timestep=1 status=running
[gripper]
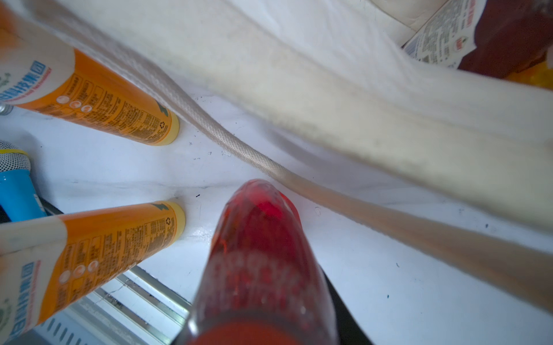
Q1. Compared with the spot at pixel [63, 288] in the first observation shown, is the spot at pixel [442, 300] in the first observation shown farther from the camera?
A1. yes

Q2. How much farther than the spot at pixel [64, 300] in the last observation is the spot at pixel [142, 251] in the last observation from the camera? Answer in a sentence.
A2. Behind the spot at pixel [64, 300] in the last observation, at a greater camera distance, sits the spot at pixel [142, 251] in the last observation, by 6.0 centimeters.

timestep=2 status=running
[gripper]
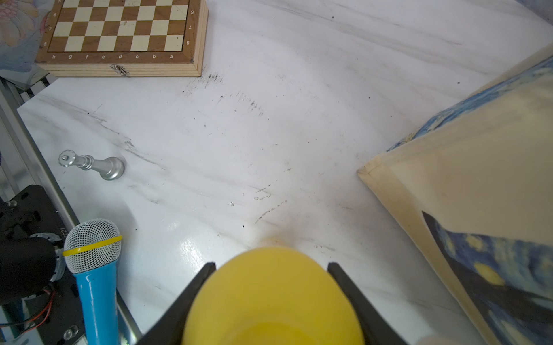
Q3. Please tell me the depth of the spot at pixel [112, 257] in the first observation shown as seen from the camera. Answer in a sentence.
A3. From the lens, the spot at pixel [112, 257] in the first observation shown is about 14.8 centimeters away.

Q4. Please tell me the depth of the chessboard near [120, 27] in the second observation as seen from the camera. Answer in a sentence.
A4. The distance between the lens and the chessboard near [120, 27] in the second observation is 29.1 centimeters.

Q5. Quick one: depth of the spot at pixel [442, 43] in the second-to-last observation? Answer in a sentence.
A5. The spot at pixel [442, 43] in the second-to-last observation sits 15.5 centimeters from the camera.

